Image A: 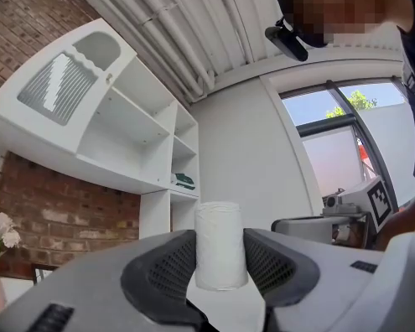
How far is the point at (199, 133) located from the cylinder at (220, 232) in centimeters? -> 152.4 centimetres
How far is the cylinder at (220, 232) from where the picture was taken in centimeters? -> 9.7 centimetres
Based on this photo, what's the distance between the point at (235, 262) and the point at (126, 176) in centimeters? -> 48.0 centimetres
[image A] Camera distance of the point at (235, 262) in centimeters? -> 8.7 centimetres
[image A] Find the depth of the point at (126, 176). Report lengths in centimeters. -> 43.9 centimetres
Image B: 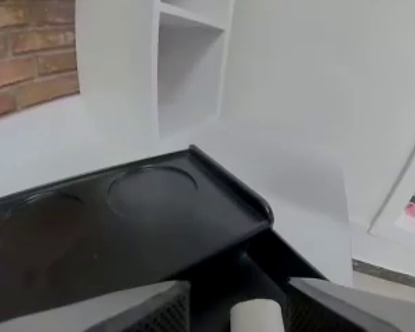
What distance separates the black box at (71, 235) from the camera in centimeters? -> 14.5 centimetres
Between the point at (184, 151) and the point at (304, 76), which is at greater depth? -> The point at (304, 76)
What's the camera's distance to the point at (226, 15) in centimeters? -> 48.0 centimetres
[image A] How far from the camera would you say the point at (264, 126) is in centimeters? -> 116.5 centimetres
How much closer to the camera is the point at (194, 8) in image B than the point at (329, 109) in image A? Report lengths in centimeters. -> 65.9 centimetres
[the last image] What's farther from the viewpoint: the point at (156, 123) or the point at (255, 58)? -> The point at (255, 58)
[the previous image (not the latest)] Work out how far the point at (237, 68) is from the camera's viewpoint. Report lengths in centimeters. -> 155.5 centimetres
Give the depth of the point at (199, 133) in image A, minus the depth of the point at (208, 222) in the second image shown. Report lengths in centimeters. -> 138.2 centimetres
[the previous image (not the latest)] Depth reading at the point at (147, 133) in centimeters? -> 72.1 centimetres
